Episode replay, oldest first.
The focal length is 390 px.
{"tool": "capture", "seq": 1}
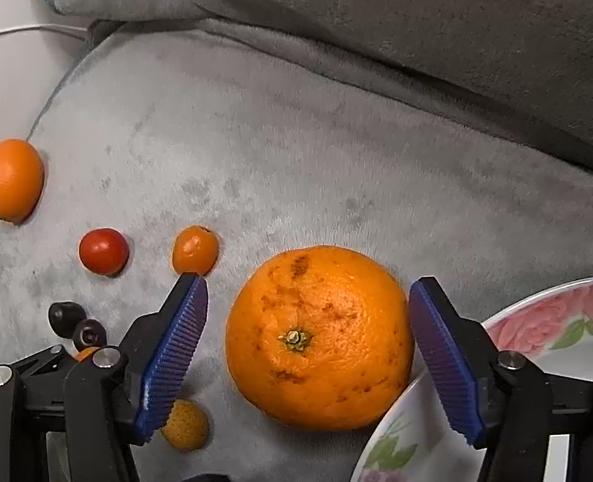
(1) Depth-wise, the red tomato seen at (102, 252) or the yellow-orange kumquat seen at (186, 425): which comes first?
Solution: The yellow-orange kumquat
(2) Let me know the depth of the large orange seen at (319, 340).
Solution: Approx. 4.7 inches
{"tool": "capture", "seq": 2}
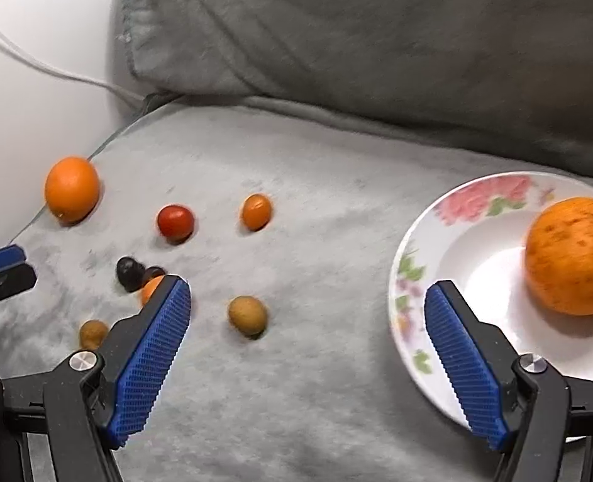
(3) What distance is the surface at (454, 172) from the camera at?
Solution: Approx. 11.4 inches
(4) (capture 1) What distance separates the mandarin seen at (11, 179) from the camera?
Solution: Approx. 10.4 inches
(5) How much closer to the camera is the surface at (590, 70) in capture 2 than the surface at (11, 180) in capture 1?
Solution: 3.2 inches
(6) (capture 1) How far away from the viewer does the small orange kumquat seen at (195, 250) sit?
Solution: Approx. 7.7 inches
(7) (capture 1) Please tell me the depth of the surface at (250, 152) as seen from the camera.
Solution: Approx. 8.5 inches
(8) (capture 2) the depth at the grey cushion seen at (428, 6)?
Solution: Approx. 8.6 inches
